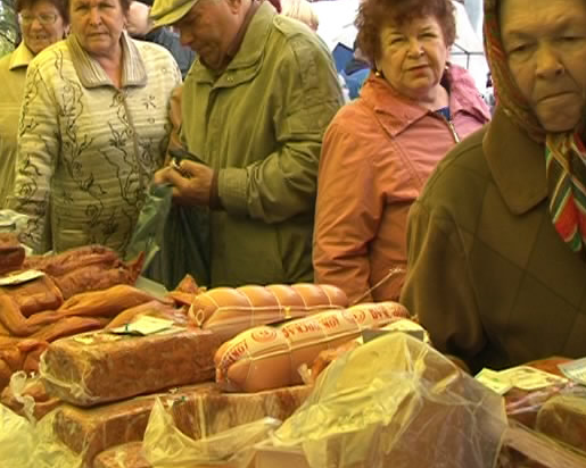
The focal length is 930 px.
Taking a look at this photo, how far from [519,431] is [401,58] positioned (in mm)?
1673

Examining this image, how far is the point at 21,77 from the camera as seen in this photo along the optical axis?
166 inches

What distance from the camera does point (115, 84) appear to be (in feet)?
11.0

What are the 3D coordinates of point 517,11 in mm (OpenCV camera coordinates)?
(359, -356, 1496)

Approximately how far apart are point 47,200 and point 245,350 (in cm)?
196

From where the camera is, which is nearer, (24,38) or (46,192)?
(46,192)

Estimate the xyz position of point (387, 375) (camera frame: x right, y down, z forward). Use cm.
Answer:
(10, 16, 104)

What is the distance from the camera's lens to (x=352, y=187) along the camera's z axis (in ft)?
8.46

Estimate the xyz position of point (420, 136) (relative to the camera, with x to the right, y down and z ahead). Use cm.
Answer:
(36, -28, 267)

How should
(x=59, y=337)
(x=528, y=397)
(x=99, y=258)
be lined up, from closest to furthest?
(x=528, y=397)
(x=59, y=337)
(x=99, y=258)

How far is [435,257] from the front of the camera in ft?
5.37

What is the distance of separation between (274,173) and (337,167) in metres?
0.35

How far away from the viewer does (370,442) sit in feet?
3.28

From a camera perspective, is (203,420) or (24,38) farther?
(24,38)

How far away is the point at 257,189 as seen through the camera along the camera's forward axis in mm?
2925

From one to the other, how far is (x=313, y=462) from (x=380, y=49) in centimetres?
185

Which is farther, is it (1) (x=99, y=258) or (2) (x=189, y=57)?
(2) (x=189, y=57)

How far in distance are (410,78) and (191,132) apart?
2.93 feet

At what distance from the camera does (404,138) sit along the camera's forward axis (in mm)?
2635

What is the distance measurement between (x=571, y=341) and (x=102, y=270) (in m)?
1.29

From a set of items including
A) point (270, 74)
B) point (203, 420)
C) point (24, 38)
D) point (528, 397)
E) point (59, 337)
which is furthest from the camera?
point (24, 38)

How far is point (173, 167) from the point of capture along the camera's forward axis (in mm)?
3076

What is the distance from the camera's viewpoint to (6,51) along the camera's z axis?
33.2ft
